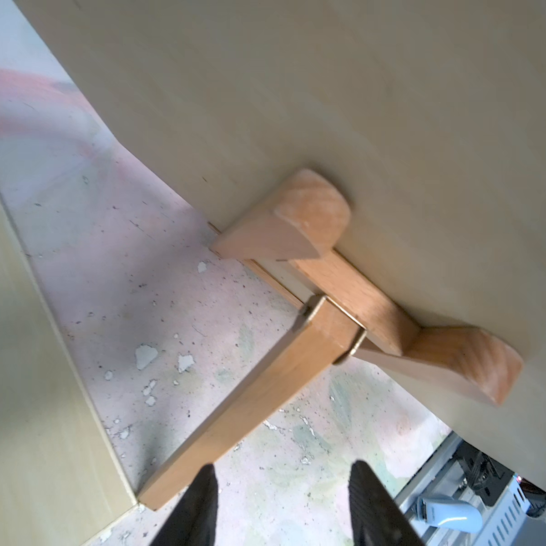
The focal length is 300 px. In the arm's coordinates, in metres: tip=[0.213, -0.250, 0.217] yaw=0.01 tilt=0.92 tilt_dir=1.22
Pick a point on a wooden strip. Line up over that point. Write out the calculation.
Wooden strip: at (313, 344)
Going straight down, the gripper lands at: (219, 446)
Gap right in the image: about 0.014 m
Gap up in the image: about 0.038 m
Image right, in the arm's axes = (cos(yaw), sin(yaw)) = (cos(0.01), sin(0.01)) = (1.000, 0.010)
Image up, in the arm's axes = (-sin(yaw), cos(yaw)) = (-0.010, 1.000)
Move = gap right * image right + gap up * image up = 0.014 * (1.000, 0.010) + 0.038 * (-0.010, 1.000) = (0.014, 0.038) m
Goal = tip + move = (0.213, -0.250) + (0.014, 0.038) = (0.227, -0.212) m
Length of the move = sqrt(0.014^2 + 0.038^2) = 0.040 m
Lined up already (within 0.02 m)? 0.040 >= 0.02, so no
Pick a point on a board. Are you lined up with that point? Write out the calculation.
Board: at (517, 135)
Going straight down, the gripper lands at: (219, 446)
Gap right in the image: about -0.003 m
Gap up in the image: about 0.047 m
Image right, in the arm's axes = (cos(yaw), sin(yaw)) = (cos(0.01), sin(0.01)) = (1.000, 0.010)
Image up, in the arm's axes = (-sin(yaw), cos(yaw)) = (-0.010, 1.000)
Move = gap right * image right + gap up * image up = -0.003 * (1.000, 0.010) + 0.047 * (-0.010, 1.000) = (-0.003, 0.047) m
Goal = tip + move = (0.213, -0.250) + (-0.003, 0.047) = (0.210, -0.203) m
Length of the move = sqrt((-0.003)^2 + 0.047^2) = 0.047 m
Lined up (within 0.02 m)? 0.047 >= 0.02, so no
